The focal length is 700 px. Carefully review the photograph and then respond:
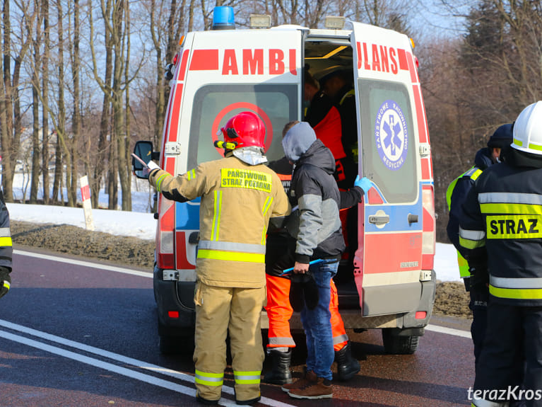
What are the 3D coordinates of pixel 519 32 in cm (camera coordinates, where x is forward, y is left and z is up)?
(2480, -884, 607)

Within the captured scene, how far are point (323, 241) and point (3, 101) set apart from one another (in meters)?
30.9

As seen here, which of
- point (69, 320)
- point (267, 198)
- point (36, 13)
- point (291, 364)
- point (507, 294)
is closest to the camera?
point (507, 294)

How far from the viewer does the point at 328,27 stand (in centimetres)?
567

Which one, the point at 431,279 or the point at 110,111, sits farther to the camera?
the point at 110,111

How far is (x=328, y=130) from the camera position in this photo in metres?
6.04

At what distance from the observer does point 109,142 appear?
36.2m

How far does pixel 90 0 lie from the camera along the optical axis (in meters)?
29.3

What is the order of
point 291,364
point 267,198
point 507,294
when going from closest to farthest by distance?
1. point 507,294
2. point 267,198
3. point 291,364

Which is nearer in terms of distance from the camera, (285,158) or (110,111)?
(285,158)

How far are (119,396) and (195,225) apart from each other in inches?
51.0

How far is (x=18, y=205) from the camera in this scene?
1978 cm

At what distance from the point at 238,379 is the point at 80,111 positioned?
3012 centimetres

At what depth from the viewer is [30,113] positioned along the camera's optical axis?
4040 centimetres

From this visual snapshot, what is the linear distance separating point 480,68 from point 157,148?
14860 millimetres

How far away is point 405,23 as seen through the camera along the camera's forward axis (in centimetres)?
3131

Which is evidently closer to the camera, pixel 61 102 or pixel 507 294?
pixel 507 294

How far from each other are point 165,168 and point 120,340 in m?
2.06

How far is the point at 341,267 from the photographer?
20.0 ft

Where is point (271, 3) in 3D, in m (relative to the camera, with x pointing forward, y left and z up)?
(28.68, -0.03, 8.16)

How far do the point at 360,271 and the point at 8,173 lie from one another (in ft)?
104

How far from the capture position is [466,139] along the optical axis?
30.9m

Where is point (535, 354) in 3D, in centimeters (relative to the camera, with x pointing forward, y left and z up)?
(352, -134, -76)
